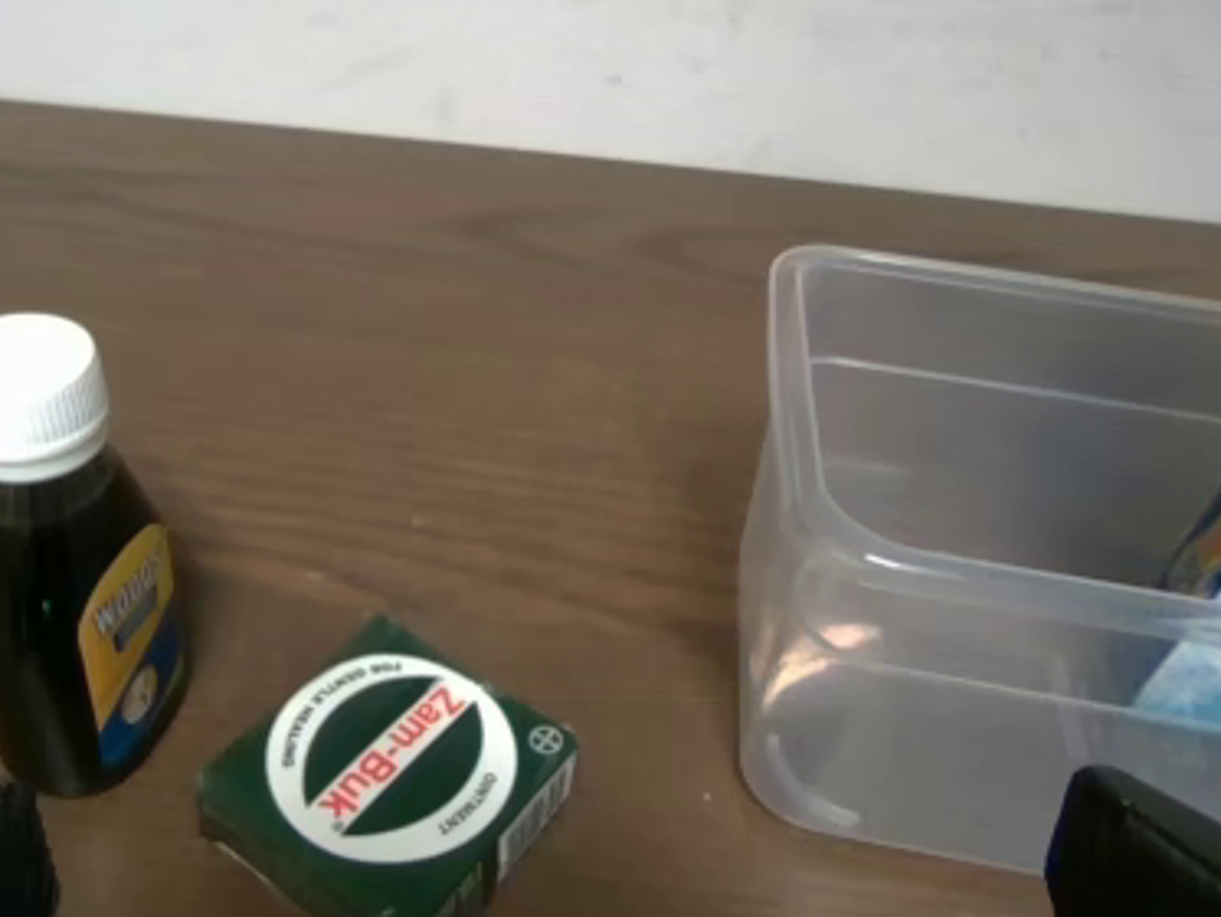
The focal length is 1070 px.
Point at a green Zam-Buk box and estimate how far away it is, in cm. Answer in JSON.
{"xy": [381, 797], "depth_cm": 23.1}
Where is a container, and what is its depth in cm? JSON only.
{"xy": [1022, 417], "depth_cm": 30.8}
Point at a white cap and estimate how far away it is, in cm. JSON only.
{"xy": [18, 368], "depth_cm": 20.1}
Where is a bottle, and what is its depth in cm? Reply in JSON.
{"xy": [63, 571], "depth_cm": 21.5}
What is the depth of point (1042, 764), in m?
0.218
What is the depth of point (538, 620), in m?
0.312
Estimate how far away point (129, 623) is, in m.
0.237
